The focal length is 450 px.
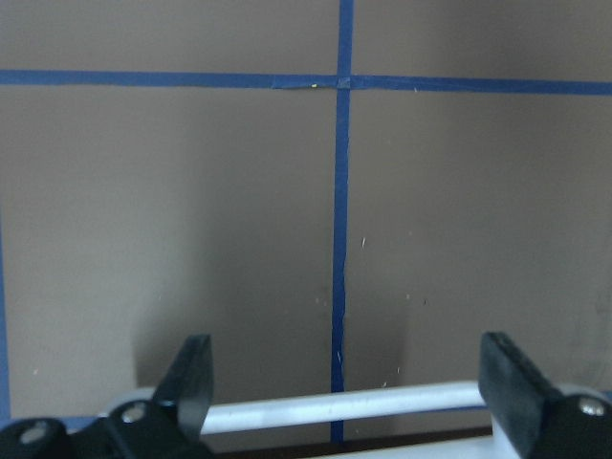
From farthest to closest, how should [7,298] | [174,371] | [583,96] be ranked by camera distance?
[583,96] → [7,298] → [174,371]

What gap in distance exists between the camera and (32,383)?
12.59 inches

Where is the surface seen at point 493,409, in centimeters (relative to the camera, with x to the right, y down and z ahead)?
(5.3, 5.3, 13.1)

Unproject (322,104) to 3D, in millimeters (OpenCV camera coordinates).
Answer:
(6, -88, 320)

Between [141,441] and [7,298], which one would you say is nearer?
[141,441]

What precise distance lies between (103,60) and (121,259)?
0.452 ft

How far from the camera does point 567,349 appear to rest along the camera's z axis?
35.1 cm

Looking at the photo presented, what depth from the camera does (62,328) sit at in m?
0.32

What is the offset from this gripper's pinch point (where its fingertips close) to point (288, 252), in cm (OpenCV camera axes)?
(-3.0, -2.1, 16.8)

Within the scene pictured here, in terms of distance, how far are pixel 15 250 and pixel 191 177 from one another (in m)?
0.13

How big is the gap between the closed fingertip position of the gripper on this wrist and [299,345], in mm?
182

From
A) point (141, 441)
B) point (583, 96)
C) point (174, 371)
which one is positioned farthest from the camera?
point (583, 96)

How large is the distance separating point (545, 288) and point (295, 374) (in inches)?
8.02

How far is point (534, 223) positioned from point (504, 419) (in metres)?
0.25

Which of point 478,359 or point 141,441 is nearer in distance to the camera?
point 141,441

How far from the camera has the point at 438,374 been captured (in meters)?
0.34

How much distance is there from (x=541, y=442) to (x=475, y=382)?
0.29m

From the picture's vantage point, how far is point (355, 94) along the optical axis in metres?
0.32

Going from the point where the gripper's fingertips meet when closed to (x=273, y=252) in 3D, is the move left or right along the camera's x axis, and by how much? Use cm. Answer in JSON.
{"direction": "left", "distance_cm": 4.1}

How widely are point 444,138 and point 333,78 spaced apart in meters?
0.09

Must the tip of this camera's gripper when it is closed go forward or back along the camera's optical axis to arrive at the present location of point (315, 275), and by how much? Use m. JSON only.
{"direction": "forward", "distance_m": 0.171}

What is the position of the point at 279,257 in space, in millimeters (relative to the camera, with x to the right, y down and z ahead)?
(-25, 21, 327)

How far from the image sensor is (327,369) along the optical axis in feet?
1.10

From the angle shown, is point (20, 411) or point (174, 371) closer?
point (174, 371)

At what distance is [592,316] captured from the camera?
351 mm

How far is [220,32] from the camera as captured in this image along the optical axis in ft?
1.02

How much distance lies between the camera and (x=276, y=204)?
32.3 cm
